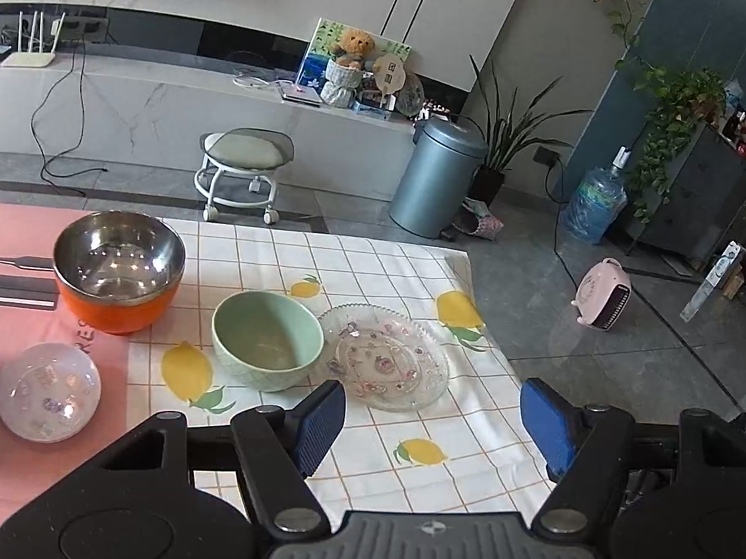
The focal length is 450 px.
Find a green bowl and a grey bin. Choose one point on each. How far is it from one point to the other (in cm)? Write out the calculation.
Green bowl: pixel (270, 339), depth: about 38.8 cm
Grey bin: pixel (448, 153), depth: about 143.9 cm
Difference in the image plane: about 51.6 cm
Depth difference = 143.9 - 38.8 = 105.1 cm
Total distance = sqrt(difference in the image plane^2 + depth difference^2) = sqrt(51.6^2 + 105.1^2) = 117.1 cm
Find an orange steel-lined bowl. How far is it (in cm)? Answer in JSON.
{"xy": [118, 262], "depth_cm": 33.2}
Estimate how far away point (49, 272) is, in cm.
32.9
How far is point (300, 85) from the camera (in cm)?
150.8
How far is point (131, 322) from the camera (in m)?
0.30
